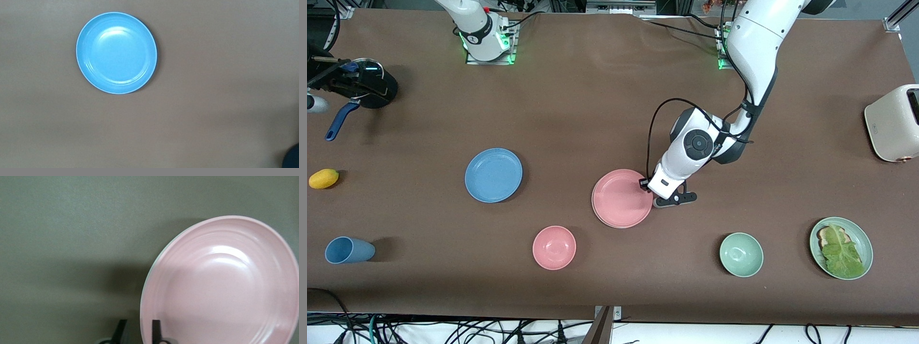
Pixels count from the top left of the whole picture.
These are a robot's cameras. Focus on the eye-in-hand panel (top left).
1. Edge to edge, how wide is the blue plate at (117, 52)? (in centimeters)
roughly 20.1 cm
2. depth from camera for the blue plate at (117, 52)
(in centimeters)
Depth: 56.1 cm.
